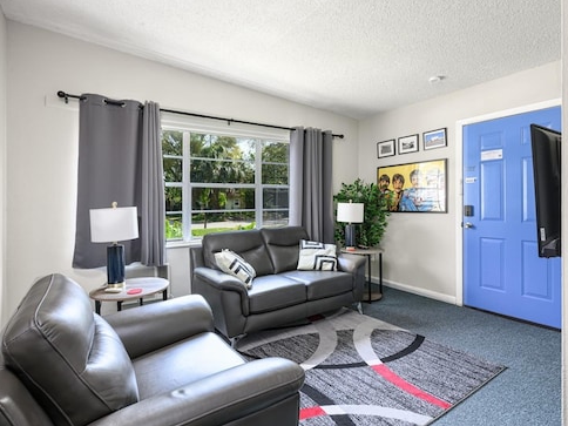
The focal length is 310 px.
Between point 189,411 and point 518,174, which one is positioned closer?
point 189,411

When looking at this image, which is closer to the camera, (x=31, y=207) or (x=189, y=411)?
(x=189, y=411)

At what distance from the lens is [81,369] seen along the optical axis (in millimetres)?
859

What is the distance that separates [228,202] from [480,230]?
2.84 m

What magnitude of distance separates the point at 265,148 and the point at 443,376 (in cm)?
298

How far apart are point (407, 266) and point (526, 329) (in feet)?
4.46

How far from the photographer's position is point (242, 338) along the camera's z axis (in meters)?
2.73

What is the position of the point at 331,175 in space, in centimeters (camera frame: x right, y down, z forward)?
(64, -53, 435)

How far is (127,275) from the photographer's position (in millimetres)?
2864

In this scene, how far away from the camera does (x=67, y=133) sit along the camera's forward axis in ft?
8.44

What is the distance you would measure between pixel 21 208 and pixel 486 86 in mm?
4679

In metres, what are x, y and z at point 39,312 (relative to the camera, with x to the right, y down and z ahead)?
(-0.73, 0.30, 0.86)

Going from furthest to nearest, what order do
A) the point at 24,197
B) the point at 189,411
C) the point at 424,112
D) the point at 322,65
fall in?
the point at 424,112 → the point at 322,65 → the point at 24,197 → the point at 189,411

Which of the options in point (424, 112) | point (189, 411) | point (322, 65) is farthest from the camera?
point (424, 112)

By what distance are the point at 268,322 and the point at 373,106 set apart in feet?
10.4

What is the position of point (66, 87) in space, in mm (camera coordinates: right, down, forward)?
(-1938, -1116, 2545)

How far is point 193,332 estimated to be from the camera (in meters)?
1.76

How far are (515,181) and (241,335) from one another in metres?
3.07

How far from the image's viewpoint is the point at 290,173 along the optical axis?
4040 mm

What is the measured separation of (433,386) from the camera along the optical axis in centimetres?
210

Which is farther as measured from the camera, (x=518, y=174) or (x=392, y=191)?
(x=392, y=191)

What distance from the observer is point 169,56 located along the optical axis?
9.53ft

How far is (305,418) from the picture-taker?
5.74 feet
